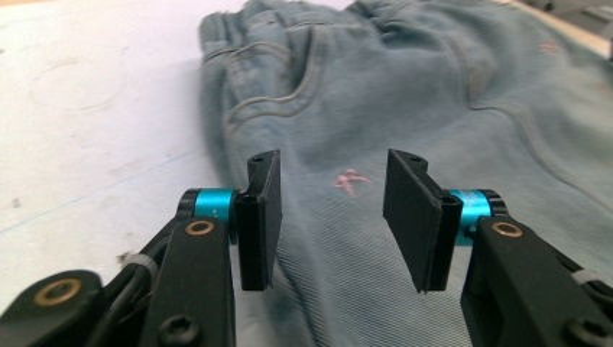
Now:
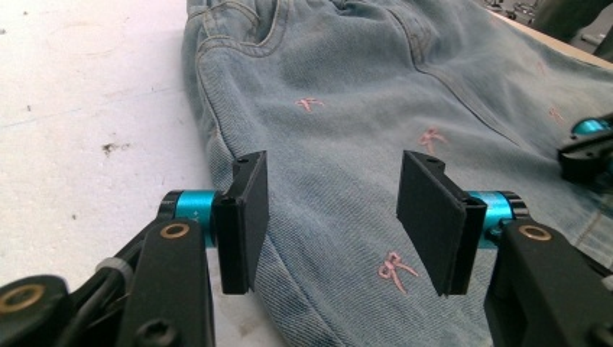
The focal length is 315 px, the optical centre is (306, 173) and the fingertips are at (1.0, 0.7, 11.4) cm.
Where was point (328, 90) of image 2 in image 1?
[373, 145]
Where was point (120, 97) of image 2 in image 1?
[130, 173]
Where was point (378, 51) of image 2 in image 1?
[431, 91]
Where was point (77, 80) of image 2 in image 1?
[74, 150]
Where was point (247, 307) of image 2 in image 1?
out of view
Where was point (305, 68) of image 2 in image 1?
[352, 117]
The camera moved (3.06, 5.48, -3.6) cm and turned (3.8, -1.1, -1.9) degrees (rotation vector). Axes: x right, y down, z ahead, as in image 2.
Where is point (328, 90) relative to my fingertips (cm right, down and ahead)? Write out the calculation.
Same point in image 1: (373, 145)
Lens distortion: small
Corrected for the turn = (373, 145) rotated by (-3.8, 1.1, 1.9) degrees = (380, 168)
Disparity in y = 168 − 90 = 78 px
Pixels from centre = 168 − 173 = -5 px
Depth = (focal length × move down − pixels from centre × move ahead) ÷ disparity = (315 × 5.48 − (-5) × (-3.6)) ÷ 78 = (1726.2 − 18) ÷ 78 = 1708.2 ÷ 78 = 21.9 cm
Right of the camera = (x − centre x) × depth ÷ focal length = (328 − 306) × 21.9 ÷ 315 = 1.5 cm
Down from the camera = (y − centre y) × depth ÷ focal length = (90 − 173) × 21.9 ÷ 315 = -5.8 cm
Offset = (right, down, depth) − fingertips = (1.5, -5.8, 21.9) − (1.0, 0.7, 11.4) = (0.5, -6.5, 10.5) cm
Between the fingers? no
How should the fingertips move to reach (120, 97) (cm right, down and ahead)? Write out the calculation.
Same point in image 1: (130, 173)
Lens distortion: small
Corrected for the turn = (130, 173) rotated by (-3.8, 1.1, 1.9) degrees = (137, 188)
Disparity in y = 188 − 97 = 91 px
Pixels from centre = 188 − 173 = 15 px
Depth = (focal length × move down − pixels from centre × move ahead) ÷ disparity = (315 × 5.48 − 15 × (-3.6)) ÷ 91 = (1726.2 − (-54)) ÷ 91 = 1780.2 ÷ 91 = 19.6 cm
Right of the camera = (x − centre x) × depth ÷ focal length = (120 − 306) × 19.6 ÷ 315 = -11.6 cm
Down from the camera = (y − centre y) × depth ÷ focal length = (97 − 173) × 19.6 ÷ 315 = -4.7 cm
Offset = (right, down, depth) − fingertips = (-11.6, -4.7, 19.6) − (1.0, 0.7, 11.4) = (-12.6, -5.4, 8.2) cm
Between the fingers? no
